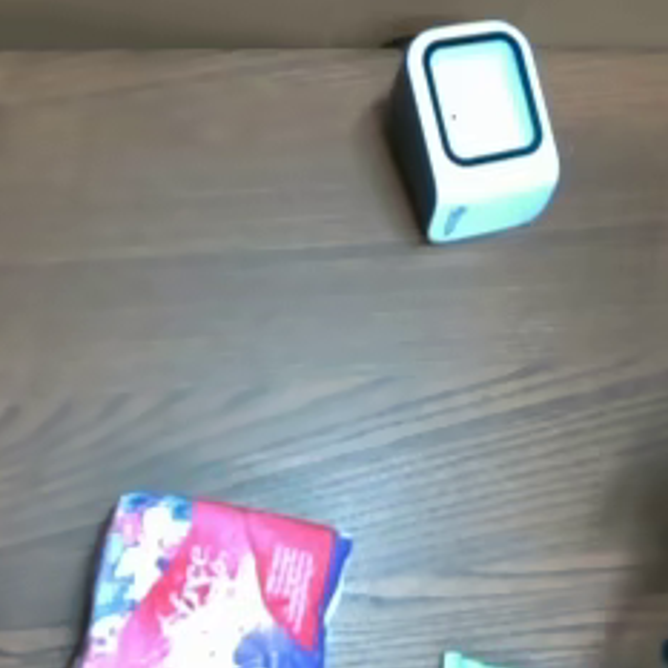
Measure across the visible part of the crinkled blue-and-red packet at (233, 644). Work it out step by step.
True span: about 11.5 cm
Endpoints: (91, 619), (323, 660)
Span in the image = sqrt((323 - 91)^2 + (660 - 619)^2) = 236 px
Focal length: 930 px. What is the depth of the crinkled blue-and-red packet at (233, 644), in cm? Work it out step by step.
Distance from the camera = focal length * true span / span in the image = 930 * 11.5 / 236 = 45.3 cm
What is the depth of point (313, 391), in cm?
57.7
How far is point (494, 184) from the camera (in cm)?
59.8
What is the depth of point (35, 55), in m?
0.651
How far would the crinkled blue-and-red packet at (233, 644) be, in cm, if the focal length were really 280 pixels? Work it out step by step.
Distance from the camera = focal length * true span / span in the image = 280 * 11.5 / 236 = 13.6 cm
